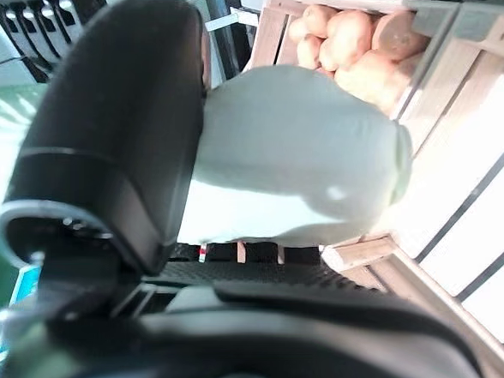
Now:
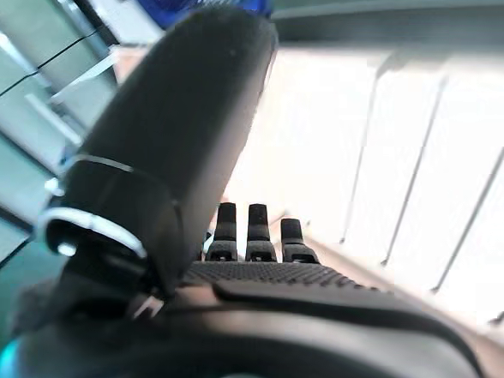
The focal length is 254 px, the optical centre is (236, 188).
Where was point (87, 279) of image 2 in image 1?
on the gripper
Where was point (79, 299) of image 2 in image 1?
on the gripper
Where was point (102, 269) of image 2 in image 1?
on the gripper
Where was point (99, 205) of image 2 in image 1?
on the gripper
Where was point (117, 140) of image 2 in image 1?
on the gripper
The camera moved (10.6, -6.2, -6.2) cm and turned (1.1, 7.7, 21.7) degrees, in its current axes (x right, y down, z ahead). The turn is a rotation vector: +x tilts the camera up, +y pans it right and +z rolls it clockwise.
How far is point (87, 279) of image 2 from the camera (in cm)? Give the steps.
In image 1: it moves with the camera, so can't triangulate
Depth by eye ~ 5.1 cm
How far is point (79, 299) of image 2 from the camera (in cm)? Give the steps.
In image 1: it moves with the camera, so can't triangulate
Depth by eye ~ 4.9 cm
